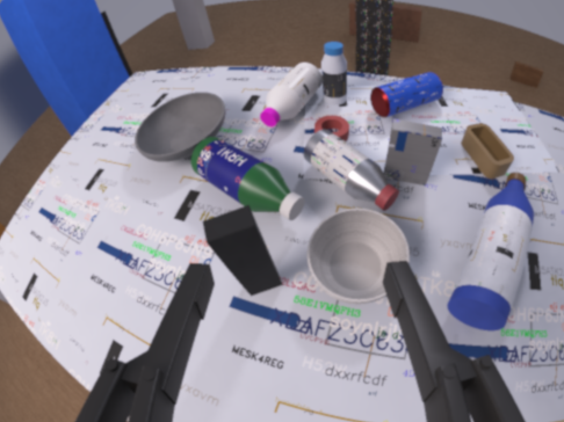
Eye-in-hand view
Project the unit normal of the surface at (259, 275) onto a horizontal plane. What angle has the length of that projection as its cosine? 0 degrees
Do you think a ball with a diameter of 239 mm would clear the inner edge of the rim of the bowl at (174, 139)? No
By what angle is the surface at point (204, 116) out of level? 28 degrees
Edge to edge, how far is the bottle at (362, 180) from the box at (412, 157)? 12 mm
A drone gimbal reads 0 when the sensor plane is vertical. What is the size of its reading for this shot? 56 degrees
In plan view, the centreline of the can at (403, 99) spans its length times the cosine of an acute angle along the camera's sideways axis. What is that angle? 22 degrees
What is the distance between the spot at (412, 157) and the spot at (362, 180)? 73 mm
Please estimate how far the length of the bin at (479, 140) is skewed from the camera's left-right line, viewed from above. 80 degrees
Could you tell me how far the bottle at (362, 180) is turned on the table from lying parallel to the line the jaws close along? 51 degrees
